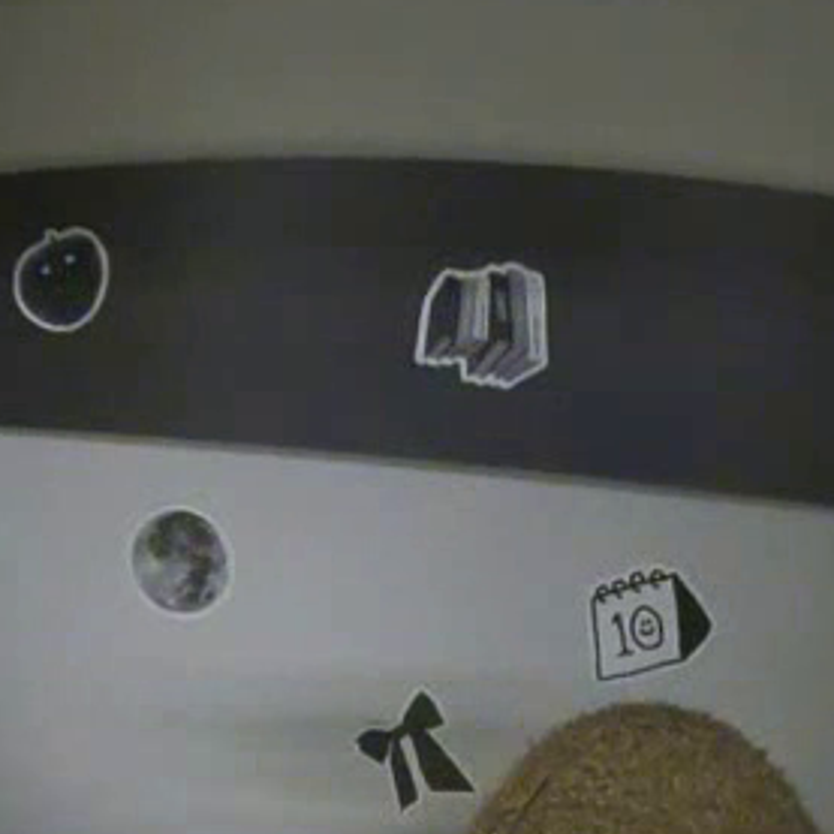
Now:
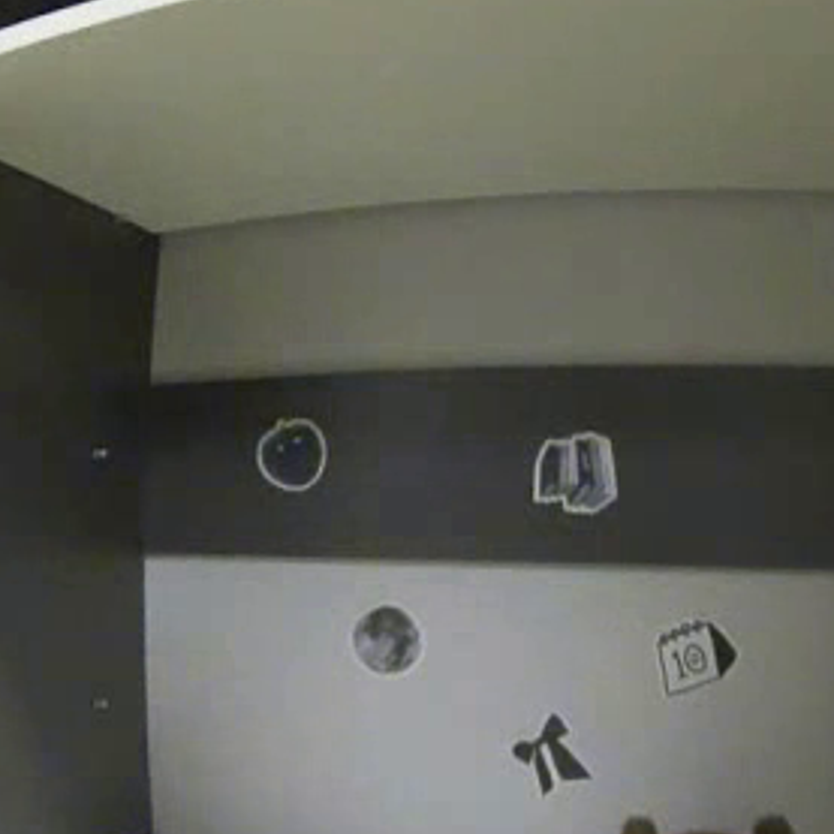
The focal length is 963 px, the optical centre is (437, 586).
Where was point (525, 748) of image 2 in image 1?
[378, 739]
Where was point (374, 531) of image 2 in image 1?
[178, 398]
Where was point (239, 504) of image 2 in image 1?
out of view
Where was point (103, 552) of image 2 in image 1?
out of view
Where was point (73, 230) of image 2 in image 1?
out of view
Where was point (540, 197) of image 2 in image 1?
out of view
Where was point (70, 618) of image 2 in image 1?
out of view
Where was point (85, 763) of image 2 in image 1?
out of view
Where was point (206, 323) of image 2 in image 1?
out of view
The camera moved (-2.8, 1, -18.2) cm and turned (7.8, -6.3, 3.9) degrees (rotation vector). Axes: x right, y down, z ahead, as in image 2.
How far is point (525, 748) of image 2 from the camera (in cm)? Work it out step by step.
In image 1: (378, 739)
Lens distortion: too large to triangulate
Depth by eye ~ 51.2 cm
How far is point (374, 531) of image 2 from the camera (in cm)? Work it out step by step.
In image 1: (178, 398)
Lens distortion: too large to triangulate
Depth by eye ~ 53.0 cm
